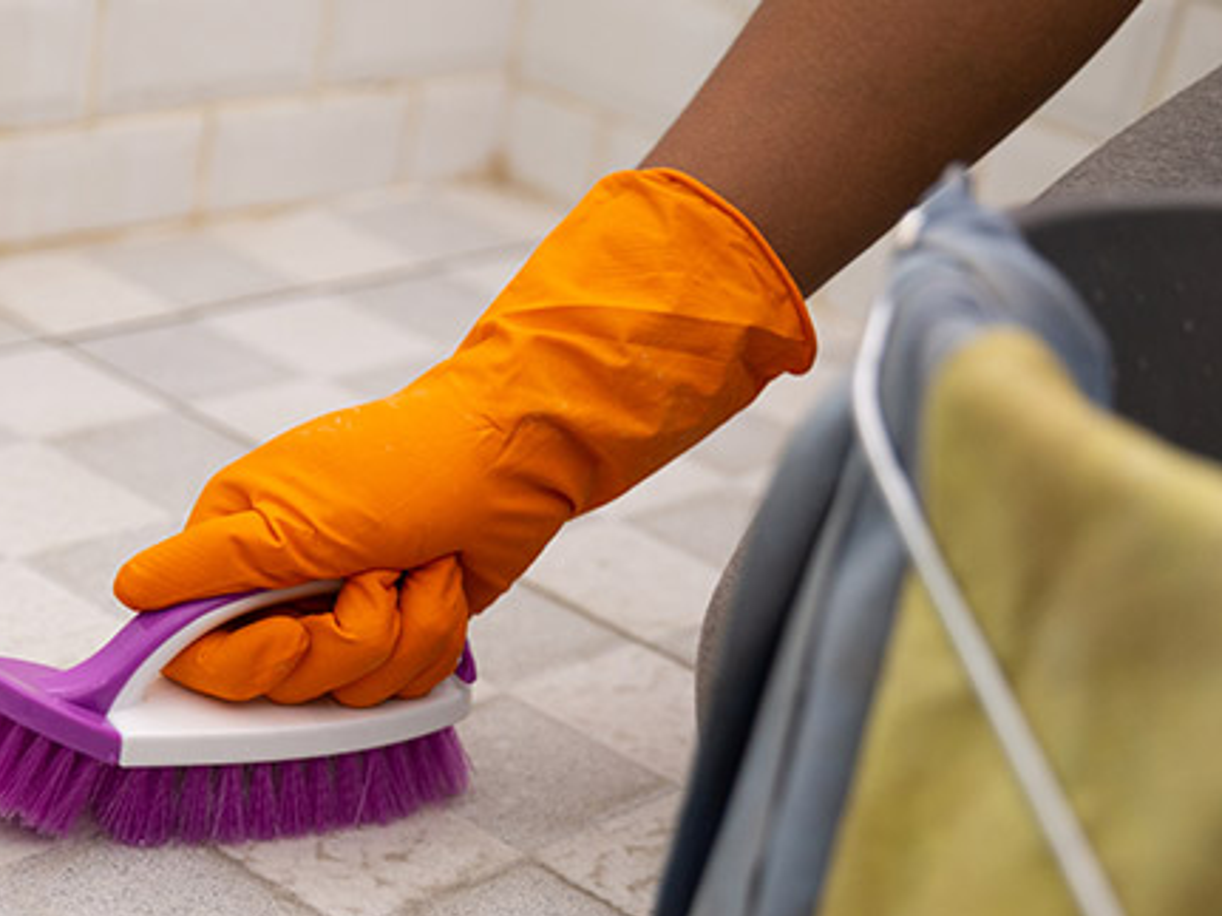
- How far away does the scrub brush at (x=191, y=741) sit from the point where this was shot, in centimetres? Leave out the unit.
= 107.7
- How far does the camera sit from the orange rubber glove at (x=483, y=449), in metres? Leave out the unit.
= 1.103
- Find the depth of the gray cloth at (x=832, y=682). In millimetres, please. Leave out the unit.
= 778
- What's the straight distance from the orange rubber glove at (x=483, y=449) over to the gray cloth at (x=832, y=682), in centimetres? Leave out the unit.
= 34.2
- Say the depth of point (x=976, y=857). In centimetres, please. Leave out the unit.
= 73.3
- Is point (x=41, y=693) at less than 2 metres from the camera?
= yes
